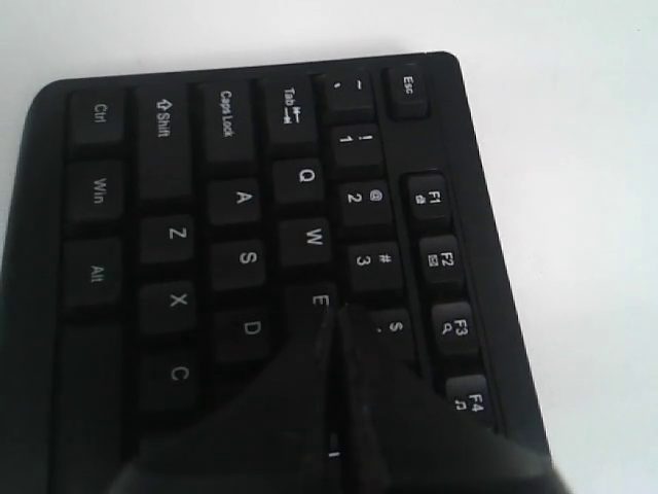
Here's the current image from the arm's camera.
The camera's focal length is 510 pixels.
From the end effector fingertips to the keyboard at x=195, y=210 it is 6.1cm.
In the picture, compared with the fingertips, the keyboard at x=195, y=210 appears higher.
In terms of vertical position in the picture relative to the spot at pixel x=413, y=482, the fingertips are further up.
